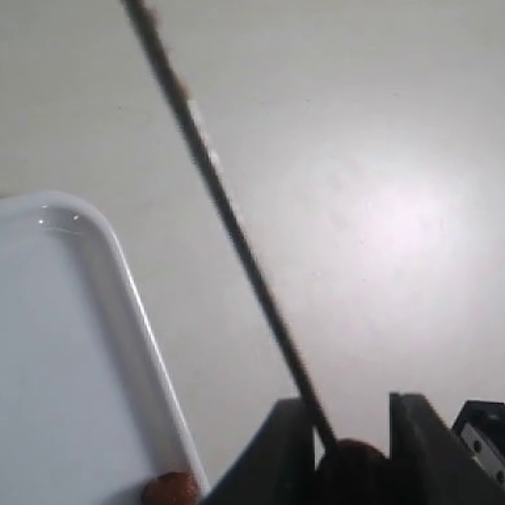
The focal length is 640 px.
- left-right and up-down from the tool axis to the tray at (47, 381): left by 13.0 cm and down by 7.2 cm
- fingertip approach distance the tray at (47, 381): 14.8 cm
